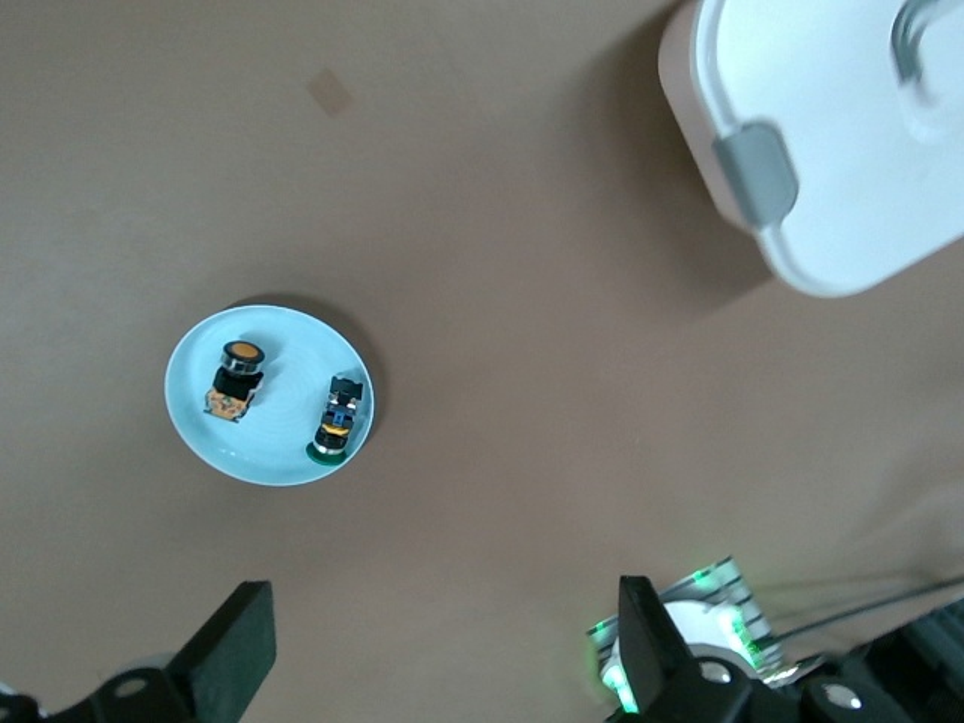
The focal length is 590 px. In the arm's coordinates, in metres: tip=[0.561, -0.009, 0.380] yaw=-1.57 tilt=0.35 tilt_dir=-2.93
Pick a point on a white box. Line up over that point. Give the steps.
White box: pixel (842, 143)
Spot straight below the gripper: (439, 258)
Error right in the image ~ 0.251 m
Error up in the image ~ 0.099 m
Image right, in the arm's axes = (cos(yaw), sin(yaw)) = (cos(-1.57), sin(-1.57)) = (0.001, -1.000)
Image up, in the arm's axes = (-sin(yaw), cos(yaw)) = (1.000, 0.001)
Move = error right * image right + error up * image up = 0.251 * (0.001, -1.000) + 0.099 * (1.000, 0.001) = (0.099, -0.251) m
New position = tip + move = (0.561, -0.009) + (0.099, -0.251) = (0.660, -0.260) m
Distance to move = sqrt(0.099**2 + (-0.251)**2) = 0.270 m
Lined up before moving (within 0.02 m)? 0.270 >= 0.02, so no
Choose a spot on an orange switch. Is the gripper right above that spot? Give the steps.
Orange switch: pixel (235, 380)
Spot straight below the gripper: (439, 258)
Error right in the image ~ -0.184 m
Error up in the image ~ -0.093 m
Image right, in the arm's axes = (cos(yaw), sin(yaw)) = (cos(-1.57), sin(-1.57)) = (0.001, -1.000)
Image up, in the arm's axes = (-sin(yaw), cos(yaw)) = (1.000, 0.001)
Move = error right * image right + error up * image up = -0.184 * (0.001, -1.000) + (-0.093) * (1.000, 0.001) = (-0.093, 0.184) m
New position = tip + move = (0.561, -0.009) + (-0.093, 0.184) = (0.468, 0.175) m
Distance to move = sqrt((-0.093)**2 + 0.184**2) = 0.206 m
Lined up (within 0.02 m)? 0.206 >= 0.02, so no
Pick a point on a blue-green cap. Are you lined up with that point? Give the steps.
Blue-green cap: pixel (324, 458)
Spot straight below the gripper: (439, 258)
Error right in the image ~ -0.117 m
Error up in the image ~ -0.177 m
Image right, in the arm's axes = (cos(yaw), sin(yaw)) = (cos(-1.57), sin(-1.57)) = (0.001, -1.000)
Image up, in the arm's axes = (-sin(yaw), cos(yaw)) = (1.000, 0.001)
Move = error right * image right + error up * image up = -0.117 * (0.001, -1.000) + (-0.177) * (1.000, 0.001) = (-0.177, 0.117) m
New position = tip + move = (0.561, -0.009) + (-0.177, 0.117) = (0.384, 0.108) m
Distance to move = sqrt((-0.177)**2 + 0.117**2) = 0.212 m
Lined up (within 0.02 m)? 0.212 >= 0.02, so no
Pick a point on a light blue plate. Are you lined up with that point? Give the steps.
Light blue plate: pixel (280, 338)
Spot straight below the gripper: (439, 258)
Error right in the image ~ -0.147 m
Error up in the image ~ -0.066 m
Image right, in the arm's axes = (cos(yaw), sin(yaw)) = (cos(-1.57), sin(-1.57)) = (0.001, -1.000)
Image up, in the arm's axes = (-sin(yaw), cos(yaw)) = (1.000, 0.001)
Move = error right * image right + error up * image up = -0.147 * (0.001, -1.000) + (-0.066) * (1.000, 0.001) = (-0.066, 0.147) m
New position = tip + move = (0.561, -0.009) + (-0.066, 0.147) = (0.495, 0.138) m
Distance to move = sqrt((-0.066)**2 + 0.147**2) = 0.161 m
Lined up (within 0.02 m)? 0.161 >= 0.02, so no
